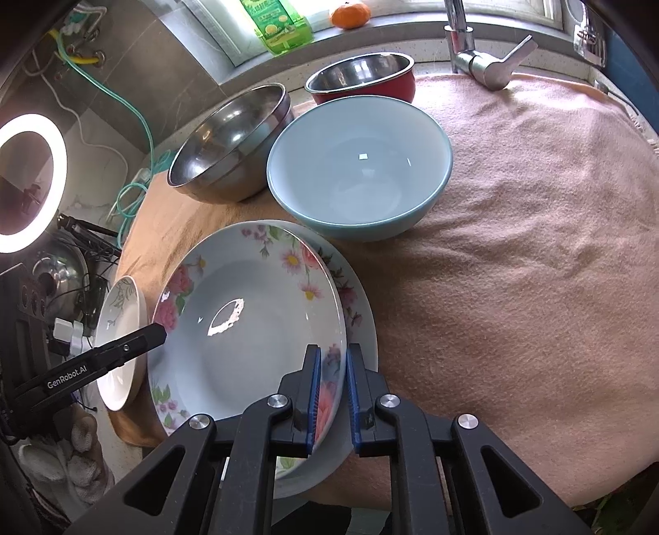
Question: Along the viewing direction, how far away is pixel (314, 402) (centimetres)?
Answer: 8.2 cm

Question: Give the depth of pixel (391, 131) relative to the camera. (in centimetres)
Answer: 14.7 cm

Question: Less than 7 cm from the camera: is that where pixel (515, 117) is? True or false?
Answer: false

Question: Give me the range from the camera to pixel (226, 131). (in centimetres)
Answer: 23.4 cm

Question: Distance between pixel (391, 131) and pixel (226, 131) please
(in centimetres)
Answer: 19.7 cm

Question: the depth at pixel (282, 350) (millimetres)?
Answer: 163 mm

